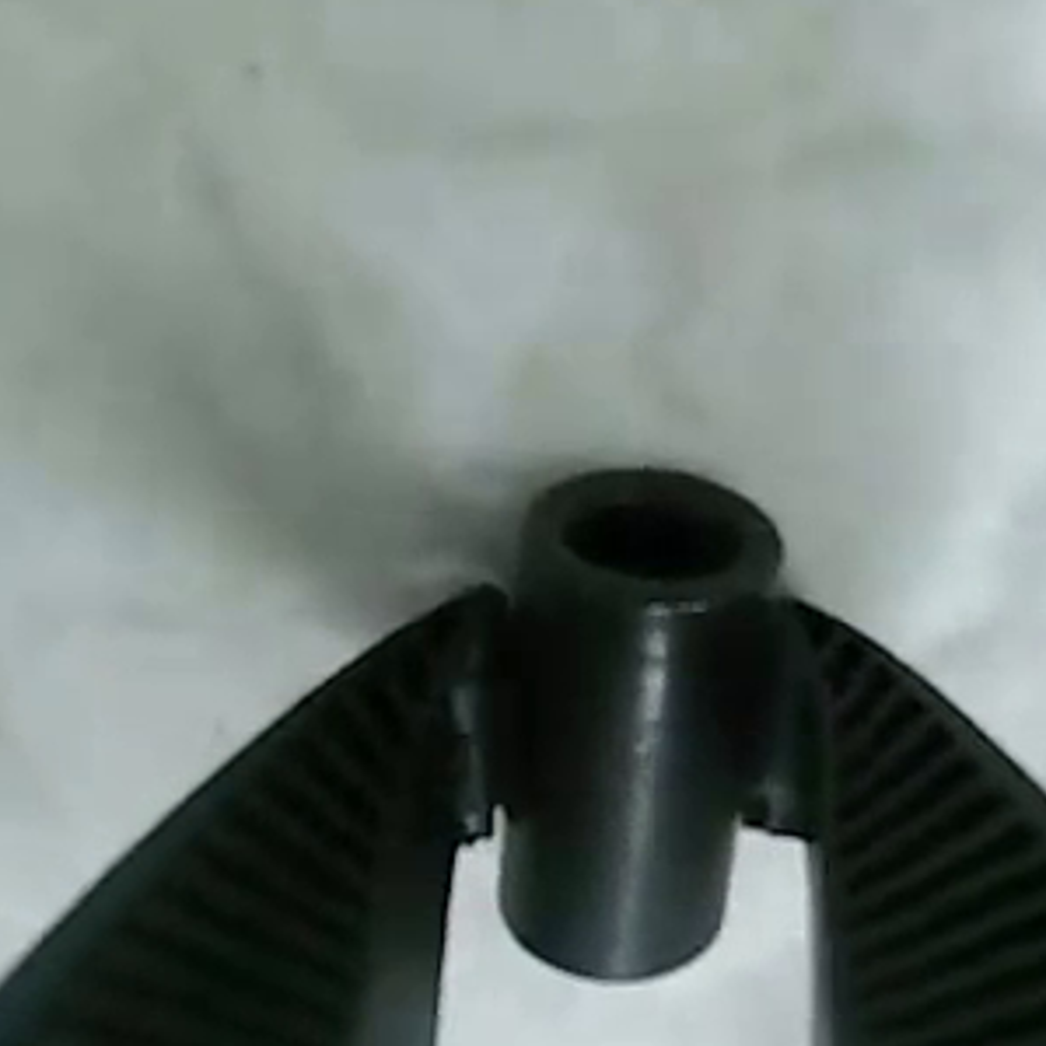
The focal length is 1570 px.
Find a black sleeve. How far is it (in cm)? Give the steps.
Location: (634, 746)
Edges: (645, 470), (645, 977)
Size in the image = 977 - 470 = 507 px
Real size ≈ 4.3 cm
Distance from the camera = focal length * real size / size in the image = 1570 * 4.3 / 507 = 13.3 cm
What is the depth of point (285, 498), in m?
0.138
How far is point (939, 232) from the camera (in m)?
0.127
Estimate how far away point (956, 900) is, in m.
0.095
